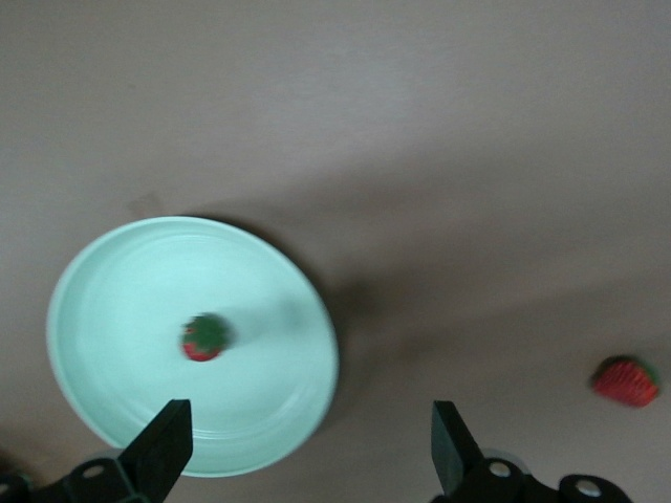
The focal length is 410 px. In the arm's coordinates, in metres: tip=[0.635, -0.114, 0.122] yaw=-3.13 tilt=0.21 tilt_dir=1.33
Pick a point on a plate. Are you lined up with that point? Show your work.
Plate: pixel (94, 277)
Where the gripper would land: (333, 293)
Offset right in the image ≈ -0.161 m
Offset up in the image ≈ 0.019 m
Image right, in the arm's axes = (cos(yaw), sin(yaw)) = (cos(-3.13), sin(-3.13)) = (-1.000, -0.012)
Image up, in the arm's axes = (-sin(yaw), cos(yaw)) = (0.012, -1.000)
Move = offset right × image right + offset up × image up = -0.161 × (-1.000, -0.012) + 0.019 × (0.012, -1.000) = (0.161, -0.017) m
Target = tip + move = (0.635, -0.114) + (0.161, -0.017) = (0.796, -0.131) m
Length of the move = √(0.161² + (-0.017)²) = 0.162 m
Lined up (within 0.02 m)? 0.162 ≥ 0.02, so no
